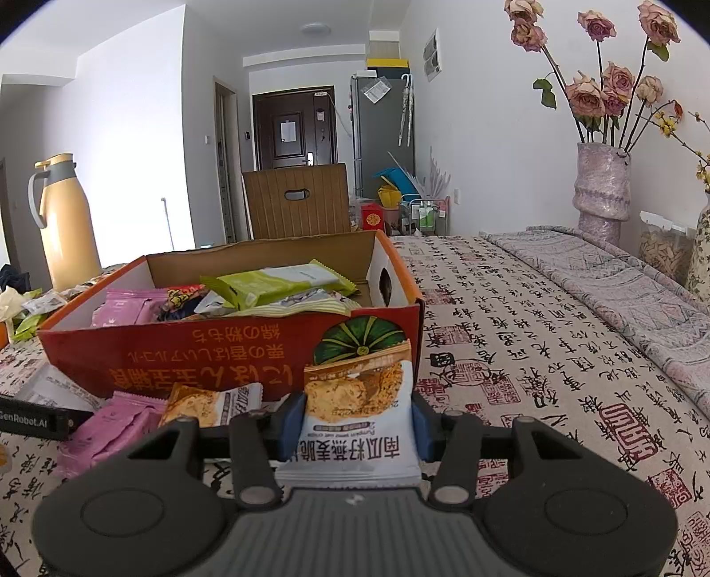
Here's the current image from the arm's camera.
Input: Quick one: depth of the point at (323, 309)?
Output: Estimated at 0.187m.
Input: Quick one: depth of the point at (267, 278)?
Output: Estimated at 0.273m.
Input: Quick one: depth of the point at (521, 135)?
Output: Estimated at 0.968m.
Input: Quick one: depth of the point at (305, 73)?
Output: Estimated at 3.633m.
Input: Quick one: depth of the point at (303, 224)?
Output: Estimated at 1.183m.
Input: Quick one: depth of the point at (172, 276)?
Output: Estimated at 0.405m.
